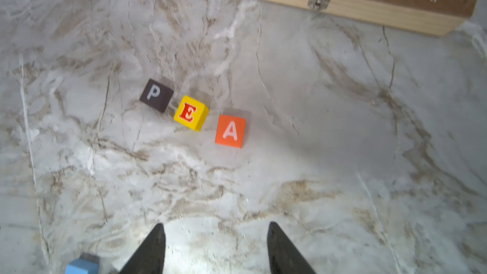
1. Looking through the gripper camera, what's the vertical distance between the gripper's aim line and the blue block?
140 mm down
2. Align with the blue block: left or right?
left
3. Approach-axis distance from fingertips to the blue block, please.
approx. 56 mm
